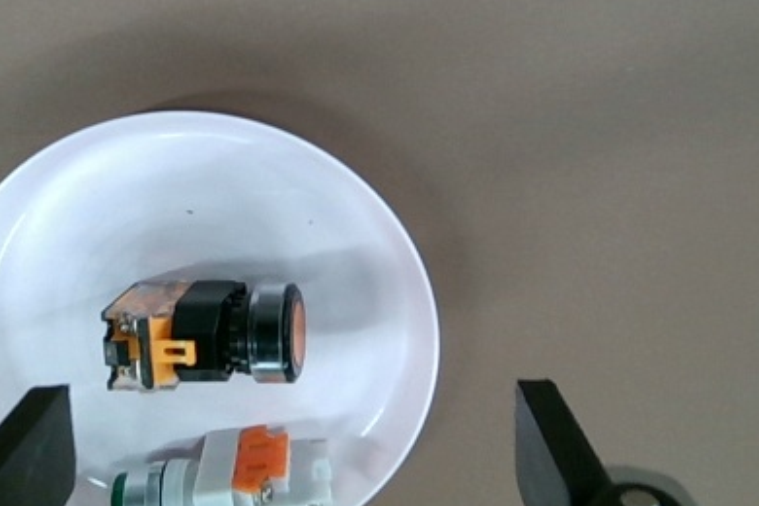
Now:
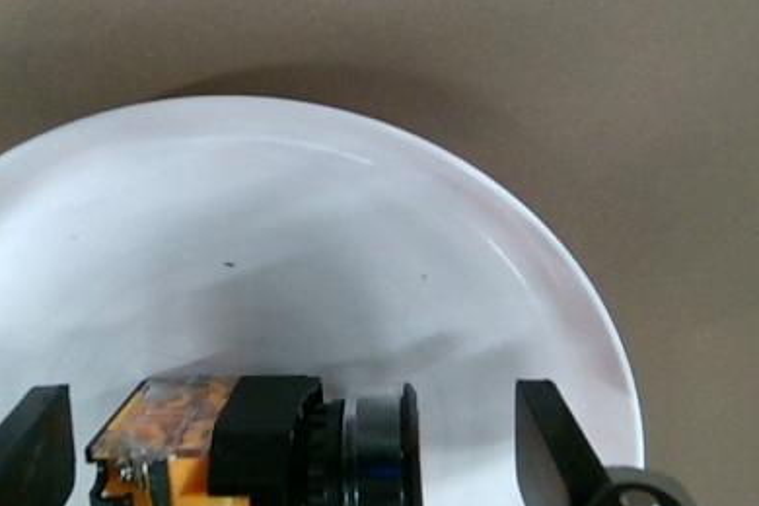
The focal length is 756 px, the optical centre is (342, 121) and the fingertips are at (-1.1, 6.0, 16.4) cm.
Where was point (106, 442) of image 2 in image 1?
[113, 310]
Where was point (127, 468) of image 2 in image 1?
[125, 325]
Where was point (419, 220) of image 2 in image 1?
[306, 186]
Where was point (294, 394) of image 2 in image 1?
[225, 289]
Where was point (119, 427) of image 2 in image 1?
[121, 304]
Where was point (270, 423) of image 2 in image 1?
[209, 302]
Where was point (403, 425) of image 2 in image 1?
[285, 305]
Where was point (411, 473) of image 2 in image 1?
[288, 334]
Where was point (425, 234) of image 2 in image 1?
[309, 195]
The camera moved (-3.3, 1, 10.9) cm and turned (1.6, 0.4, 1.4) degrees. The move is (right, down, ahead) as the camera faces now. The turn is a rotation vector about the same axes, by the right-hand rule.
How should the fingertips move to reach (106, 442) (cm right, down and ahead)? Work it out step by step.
Same point in image 1: (113, 310)
Lens distortion: small
Without the rotation = (113, 310) rotated by (-1.6, -0.4, -1.4) degrees = (110, 339)
Shift in y = 339 - 442 = -103 px
Pixels from centre = 339 - 121 = 218 px
Depth = (focal length × move down - pixels from centre × move ahead) / shift = (756 × 1 - 218 × 10.9) / (-103) = (756 - 2376.2) / (-103) = -1620.2 / (-103) = 15.7 cm
Right of the camera = (x - centre x) × depth / focal length = (106 - 342) × 15.7 / 756 = -4.9 cm
Down from the camera = (y - centre y) × depth / focal length = (442 - 121) × 15.7 / 756 = 6.7 cm
From the fingertips = (right, down, depth) - fingertips = (-4.9, 6.7, 15.7) - (-1.1, 6.0, 16.4) = (-3.8, 0.7, -0.7) cm
Between the fingers? maybe
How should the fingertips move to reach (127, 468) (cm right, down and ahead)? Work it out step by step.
Same point in image 1: (125, 325)
Lens distortion: small
Without the rotation = (125, 325) rotated by (-1.6, -0.4, -1.4) degrees = (123, 354)
Shift in y = 354 - 468 = -114 px
Pixels from centre = 354 - 121 = 233 px
Depth = (focal length × move down - pixels from centre × move ahead) / shift = (756 × 1 - 233 × 10.9) / (-114) = (756 - 2539.7) / (-114) = -1783.7 / (-114) = 15.6 cm
Right of the camera = (x - centre x) × depth / focal length = (127 - 342) × 15.6 / 756 = -4.4 cm
Down from the camera = (y - centre y) × depth / focal length = (468 - 121) × 15.6 / 756 = 7.2 cm
From the fingertips = (right, down, depth) - fingertips = (-4.4, 7.2, 15.6) - (-1.1, 6.0, 16.4) = (-3.3, 1.2, -0.8) cm
Between the fingers? maybe
